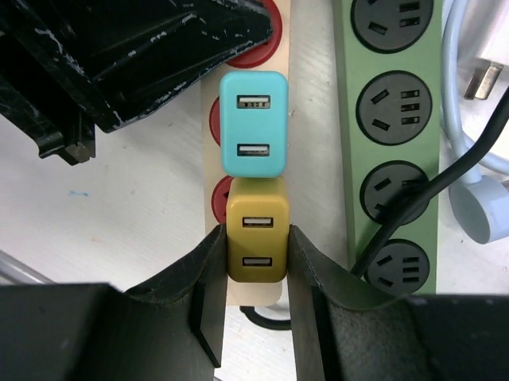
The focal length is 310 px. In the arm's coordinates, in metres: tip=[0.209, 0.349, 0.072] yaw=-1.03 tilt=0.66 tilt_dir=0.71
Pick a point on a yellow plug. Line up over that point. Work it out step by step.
Yellow plug: at (257, 206)
Where the gripper would land: (271, 201)
Offset right in the picture ~ 0.002 m
Offset up in the picture ~ 0.017 m
Picture right, in the arm's axes = (cos(yaw), sin(yaw)) = (cos(-1.03), sin(-1.03)) = (0.515, -0.857)
Picture up, in the arm's axes = (-sin(yaw), cos(yaw)) = (0.857, 0.515)
Move = offset right * picture right + offset up * picture up = 0.002 * (0.515, -0.857) + 0.017 * (0.857, 0.515) = (0.016, 0.007) m
Goal = tip + move = (0.209, 0.349) + (0.016, 0.007) = (0.225, 0.356) m
Length of the move = sqrt(0.016**2 + 0.007**2) = 0.017 m
Already lined up (within 0.02 m)? 0.017 < 0.02, so yes
